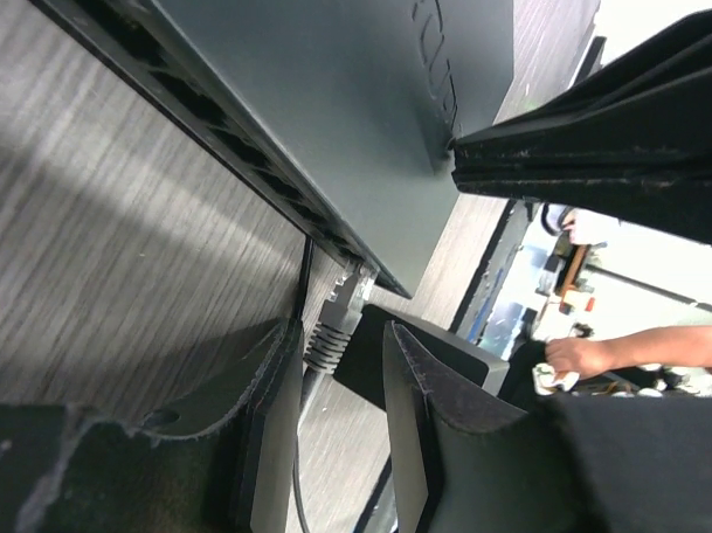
Of the grey plug seen at (333, 318) and the spot at (433, 56), the more distant from the viewpoint is the grey plug seen at (333, 318).
Of the spot at (440, 358) and the spot at (525, 320), the more distant from the viewpoint is the spot at (525, 320).
Of the spot at (410, 160) and the spot at (110, 77), the more distant from the viewpoint is the spot at (410, 160).
